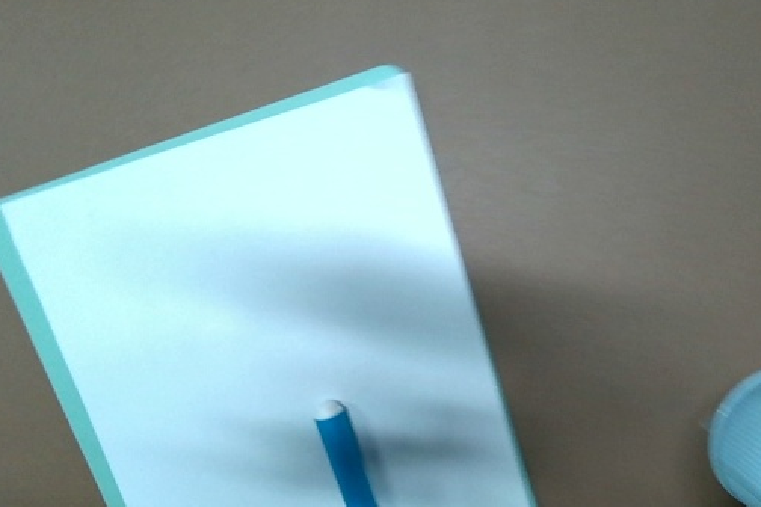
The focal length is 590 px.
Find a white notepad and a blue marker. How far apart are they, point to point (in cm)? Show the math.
White notepad: at (234, 275), depth ≈ 29.3 cm
Blue marker: at (338, 438), depth ≈ 29.5 cm
Difference in the image plane ≈ 9.7 cm
Depth difference = 29.5 − 29.3 = 0.2 cm
Distance = √(difference in the image plane² + depth difference²) = √(9.7² + 0.2²) = 9.7 cm
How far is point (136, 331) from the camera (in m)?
0.30
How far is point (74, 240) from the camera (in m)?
0.29
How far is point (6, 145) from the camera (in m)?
0.28
